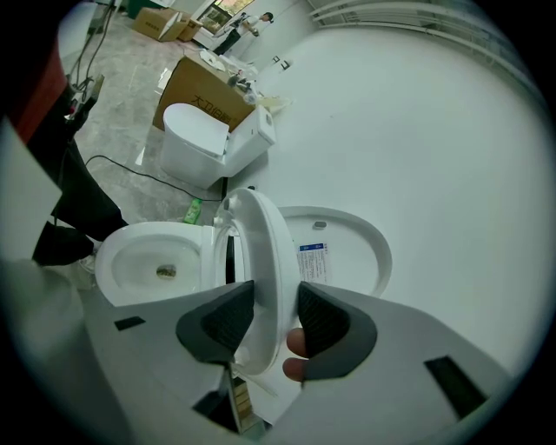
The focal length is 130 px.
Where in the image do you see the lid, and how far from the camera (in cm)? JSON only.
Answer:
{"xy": [348, 252], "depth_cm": 36.4}

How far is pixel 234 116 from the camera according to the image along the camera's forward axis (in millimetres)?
870

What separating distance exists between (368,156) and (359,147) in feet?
0.227

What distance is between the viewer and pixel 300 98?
0.833 metres

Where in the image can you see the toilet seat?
[261,252]

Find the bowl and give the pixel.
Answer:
[151,261]

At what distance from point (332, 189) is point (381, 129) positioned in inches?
14.02

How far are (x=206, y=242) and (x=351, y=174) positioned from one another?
63.8 cm

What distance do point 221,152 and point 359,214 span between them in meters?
0.813

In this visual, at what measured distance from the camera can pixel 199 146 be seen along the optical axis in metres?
0.628

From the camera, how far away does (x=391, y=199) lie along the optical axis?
1.149 feet

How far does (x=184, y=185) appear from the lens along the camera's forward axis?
2.962 ft

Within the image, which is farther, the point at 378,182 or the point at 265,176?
the point at 265,176

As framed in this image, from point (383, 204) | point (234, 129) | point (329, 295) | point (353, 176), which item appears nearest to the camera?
point (329, 295)

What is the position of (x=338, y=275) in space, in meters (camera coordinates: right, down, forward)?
(0.186, 0.169, 0.358)

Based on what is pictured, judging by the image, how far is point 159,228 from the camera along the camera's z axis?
392 mm

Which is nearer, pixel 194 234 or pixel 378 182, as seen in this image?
pixel 378 182

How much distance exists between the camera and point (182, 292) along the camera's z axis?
20.99 inches

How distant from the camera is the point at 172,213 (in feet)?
2.563

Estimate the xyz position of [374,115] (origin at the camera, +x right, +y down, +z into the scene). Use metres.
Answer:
(0.462, -0.493, 0.433)
